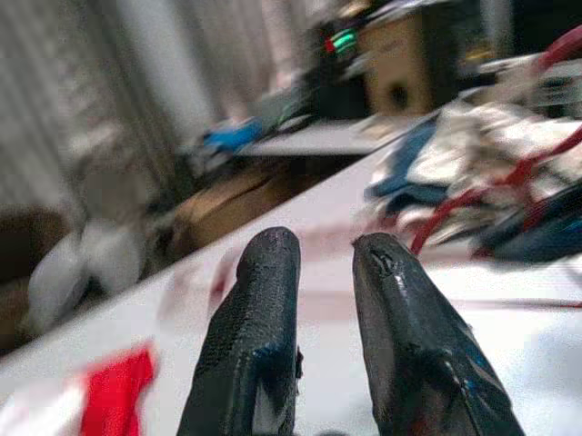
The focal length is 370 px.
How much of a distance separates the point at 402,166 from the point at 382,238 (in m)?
0.639

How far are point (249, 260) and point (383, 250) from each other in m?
0.030

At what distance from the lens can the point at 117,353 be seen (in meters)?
0.526

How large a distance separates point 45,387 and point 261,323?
455mm

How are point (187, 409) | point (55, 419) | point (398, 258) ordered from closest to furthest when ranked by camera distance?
point (187, 409)
point (398, 258)
point (55, 419)

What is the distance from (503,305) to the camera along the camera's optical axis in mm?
404

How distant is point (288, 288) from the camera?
7.4cm

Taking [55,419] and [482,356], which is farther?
[55,419]

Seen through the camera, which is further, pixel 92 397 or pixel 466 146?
pixel 466 146

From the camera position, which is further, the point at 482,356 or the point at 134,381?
the point at 134,381

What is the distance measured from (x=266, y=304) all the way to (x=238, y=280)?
1.2 centimetres

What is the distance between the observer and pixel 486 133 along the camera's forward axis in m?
0.570

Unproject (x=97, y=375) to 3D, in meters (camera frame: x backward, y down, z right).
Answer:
(-0.462, 0.197, -0.249)

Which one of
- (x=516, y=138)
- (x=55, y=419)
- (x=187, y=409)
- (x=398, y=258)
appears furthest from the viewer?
(x=516, y=138)

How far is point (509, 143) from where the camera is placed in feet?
1.779

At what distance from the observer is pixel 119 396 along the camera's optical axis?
0.424m

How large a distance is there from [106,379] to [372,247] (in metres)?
0.484

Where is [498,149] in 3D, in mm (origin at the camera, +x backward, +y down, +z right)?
(-544, -104, 301)

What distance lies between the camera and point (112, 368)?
1.539 feet

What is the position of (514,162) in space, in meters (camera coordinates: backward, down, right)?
(-0.529, -0.083, 0.315)

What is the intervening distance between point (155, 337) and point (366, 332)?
1.722 ft

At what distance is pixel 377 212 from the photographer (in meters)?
0.684

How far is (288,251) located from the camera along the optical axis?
0.088m
